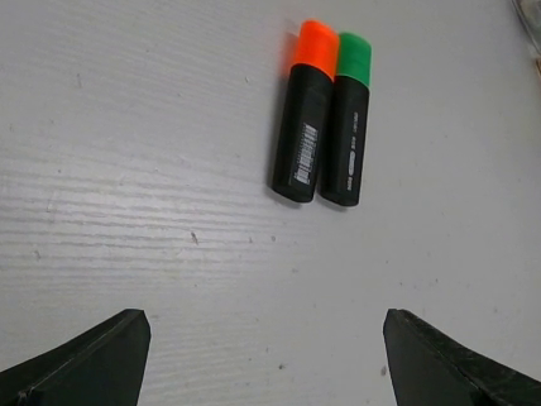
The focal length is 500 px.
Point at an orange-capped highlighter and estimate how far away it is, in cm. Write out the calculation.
Location: (312, 71)
Edge pixels: (285, 107), (326, 114)
Apparent size = √((326 − 285)² + (114 − 107)²) = 42 px
Real size ≈ 2.3 cm
Depth = focal length × real size ÷ apparent size = 500 × 2.3 ÷ 42 = 27.4 cm
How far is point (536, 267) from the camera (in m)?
0.402
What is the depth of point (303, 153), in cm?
24.8
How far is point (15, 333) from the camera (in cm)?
16.8
